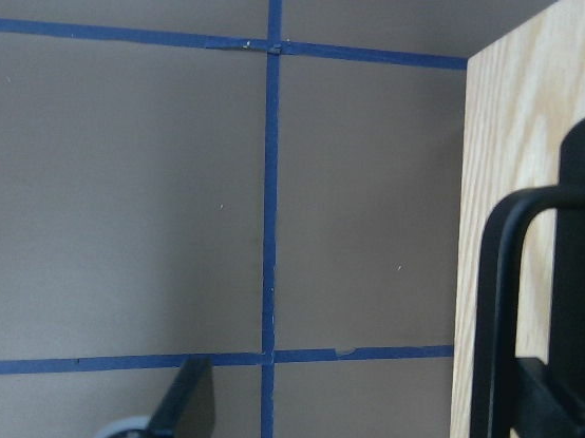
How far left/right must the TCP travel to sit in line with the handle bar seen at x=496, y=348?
Right 3.7 cm
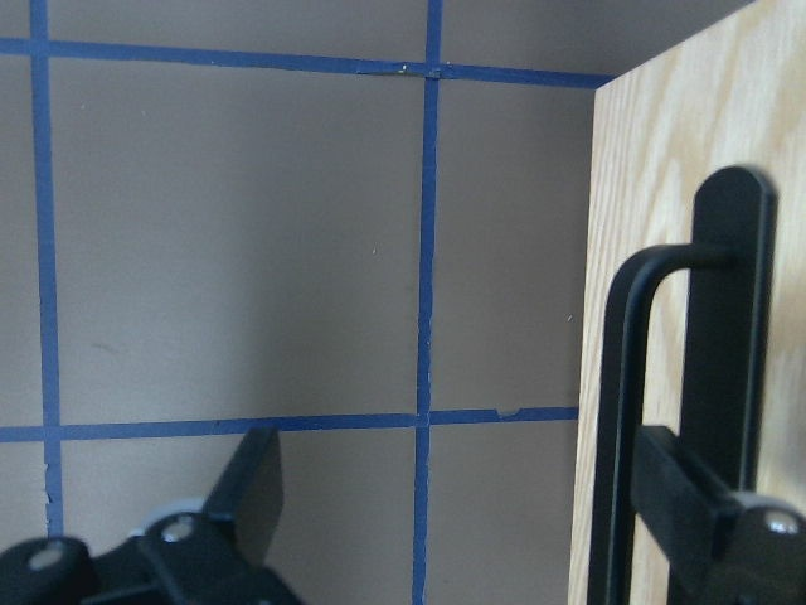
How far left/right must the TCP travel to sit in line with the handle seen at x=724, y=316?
Right 9.6 cm
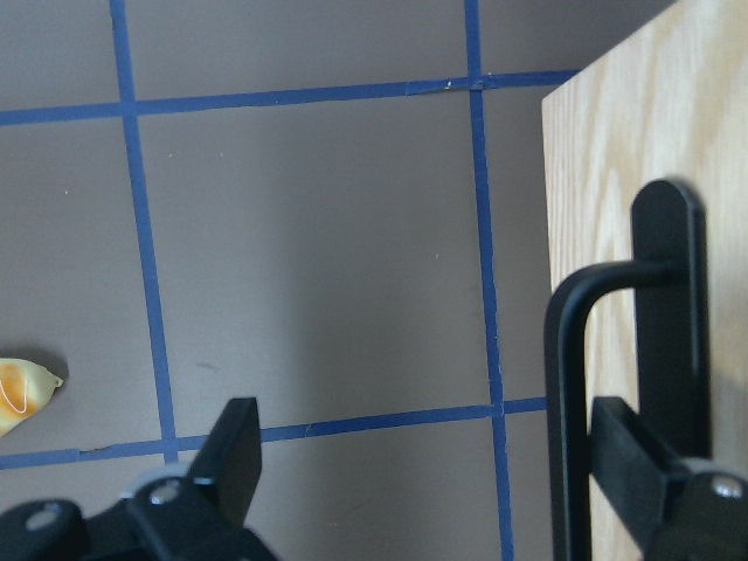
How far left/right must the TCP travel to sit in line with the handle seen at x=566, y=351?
Right 3.7 cm
